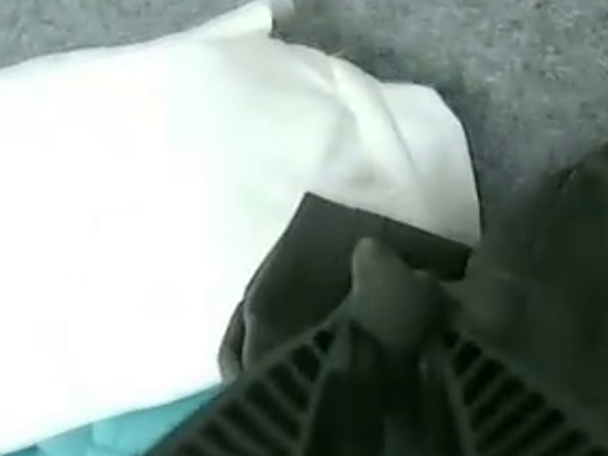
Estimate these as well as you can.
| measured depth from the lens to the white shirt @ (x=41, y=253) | 0.220 m |
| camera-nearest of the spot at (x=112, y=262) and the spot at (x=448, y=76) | the spot at (x=112, y=262) |
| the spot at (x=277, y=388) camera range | 0.116 m |
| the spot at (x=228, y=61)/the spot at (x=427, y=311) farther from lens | the spot at (x=228, y=61) |
